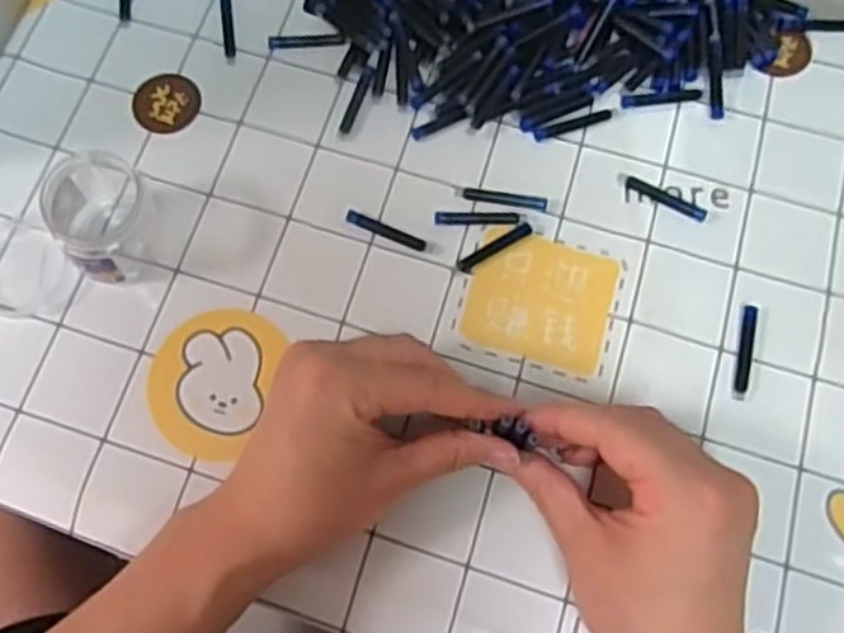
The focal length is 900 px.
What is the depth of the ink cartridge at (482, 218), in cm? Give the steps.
Opposite edges: (434, 218), (520, 219)
True span ≈ 4.8 cm
Span in the image = √((520 - 434)² + (219 - 218)²) = 86 px
Distance = focal length × true span / span in the image = 900 × 4.8 / 86 = 50.2 cm
